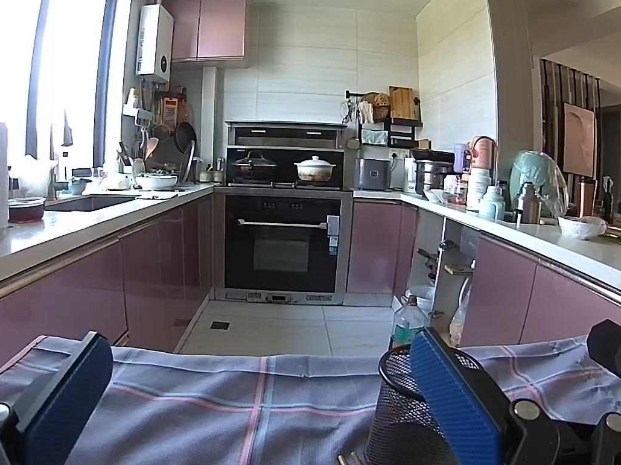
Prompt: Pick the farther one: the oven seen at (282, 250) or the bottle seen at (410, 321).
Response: the oven

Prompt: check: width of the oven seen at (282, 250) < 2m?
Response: yes

